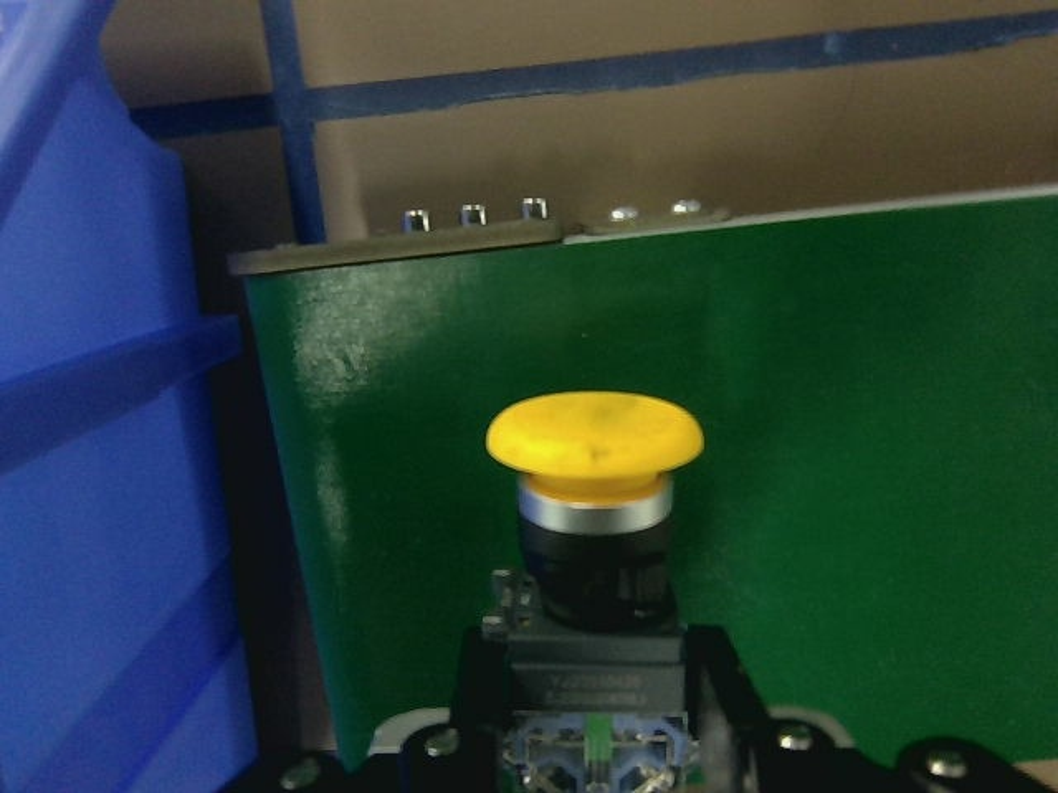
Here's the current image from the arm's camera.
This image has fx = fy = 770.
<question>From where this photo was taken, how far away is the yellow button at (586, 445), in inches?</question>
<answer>That's 5.6 inches.</answer>
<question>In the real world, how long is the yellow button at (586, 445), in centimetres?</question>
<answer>Somewhere around 4.3 centimetres.</answer>
